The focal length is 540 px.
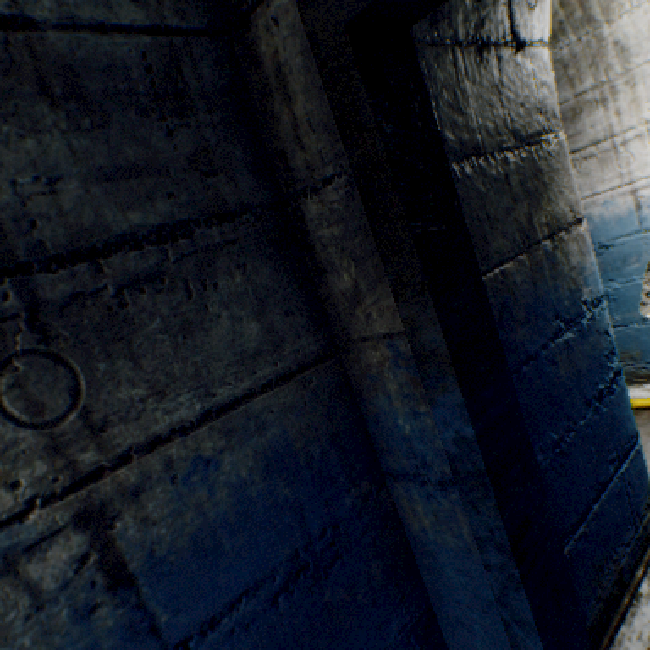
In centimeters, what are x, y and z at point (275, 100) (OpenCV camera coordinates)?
(-9, -43, 112)

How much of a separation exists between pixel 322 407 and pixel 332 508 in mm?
221

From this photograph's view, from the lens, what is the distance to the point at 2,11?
876 millimetres

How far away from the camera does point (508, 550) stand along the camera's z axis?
3.34 ft

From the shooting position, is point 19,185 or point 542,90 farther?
point 542,90

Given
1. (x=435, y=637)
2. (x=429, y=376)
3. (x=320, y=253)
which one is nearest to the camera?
(x=429, y=376)

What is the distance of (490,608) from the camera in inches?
45.2

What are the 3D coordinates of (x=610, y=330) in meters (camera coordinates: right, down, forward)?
(1.21, 0.03, 2.25)

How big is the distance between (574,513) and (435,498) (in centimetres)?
97

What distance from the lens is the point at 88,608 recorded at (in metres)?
0.81

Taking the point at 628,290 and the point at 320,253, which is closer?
the point at 320,253

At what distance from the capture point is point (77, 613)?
794mm

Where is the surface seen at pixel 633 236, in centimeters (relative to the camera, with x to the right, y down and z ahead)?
(218, -61, 379)

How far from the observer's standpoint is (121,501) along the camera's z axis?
87cm

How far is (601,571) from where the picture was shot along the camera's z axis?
190cm

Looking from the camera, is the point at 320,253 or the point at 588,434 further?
the point at 588,434

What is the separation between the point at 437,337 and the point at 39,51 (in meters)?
0.78

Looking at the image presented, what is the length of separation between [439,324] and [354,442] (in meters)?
0.39

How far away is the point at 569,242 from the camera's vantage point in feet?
6.83

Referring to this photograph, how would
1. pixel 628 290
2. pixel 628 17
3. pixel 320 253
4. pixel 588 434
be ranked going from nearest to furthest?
pixel 320 253
pixel 588 434
pixel 628 17
pixel 628 290

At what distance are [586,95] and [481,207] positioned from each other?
2.68m

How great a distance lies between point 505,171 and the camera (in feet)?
6.00

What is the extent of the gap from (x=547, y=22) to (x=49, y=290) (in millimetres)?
2103
